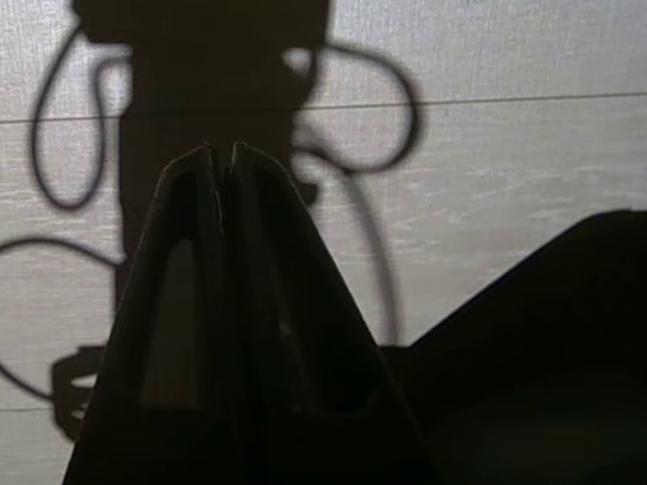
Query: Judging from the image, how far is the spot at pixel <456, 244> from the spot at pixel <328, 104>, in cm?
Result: Around 11.8 cm.
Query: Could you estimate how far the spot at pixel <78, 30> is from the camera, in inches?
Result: 15.6 in from the camera.
